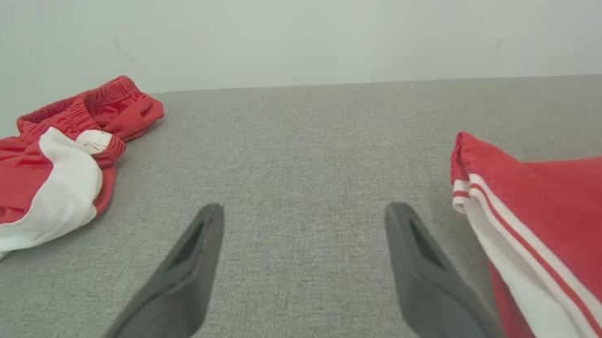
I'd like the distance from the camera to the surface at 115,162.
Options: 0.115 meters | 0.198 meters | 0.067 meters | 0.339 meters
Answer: 0.339 meters
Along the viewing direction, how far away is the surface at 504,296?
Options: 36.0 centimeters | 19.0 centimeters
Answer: 19.0 centimeters
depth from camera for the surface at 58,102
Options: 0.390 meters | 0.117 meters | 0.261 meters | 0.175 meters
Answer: 0.390 meters
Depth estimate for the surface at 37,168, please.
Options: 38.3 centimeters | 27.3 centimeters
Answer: 27.3 centimeters
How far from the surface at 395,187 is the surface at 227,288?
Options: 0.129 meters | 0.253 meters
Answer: 0.129 meters
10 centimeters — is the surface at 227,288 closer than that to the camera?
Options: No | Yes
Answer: No
